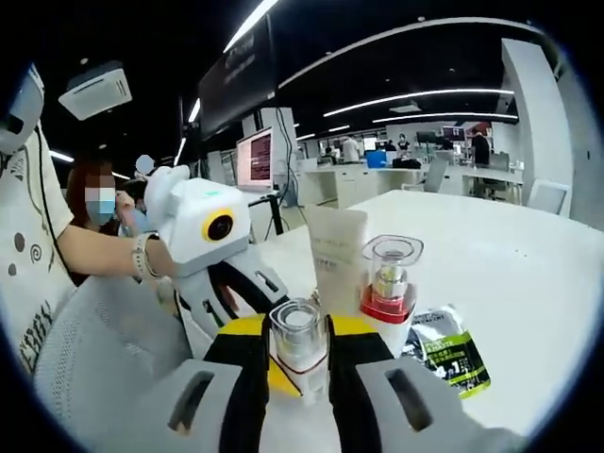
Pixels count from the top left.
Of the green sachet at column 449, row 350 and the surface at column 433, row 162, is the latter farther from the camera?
yes
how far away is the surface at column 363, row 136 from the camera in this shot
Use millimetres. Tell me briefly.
I'd say 4736 mm.
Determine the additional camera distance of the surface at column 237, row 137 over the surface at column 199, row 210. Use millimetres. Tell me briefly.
Roughly 4339 mm farther from the camera.
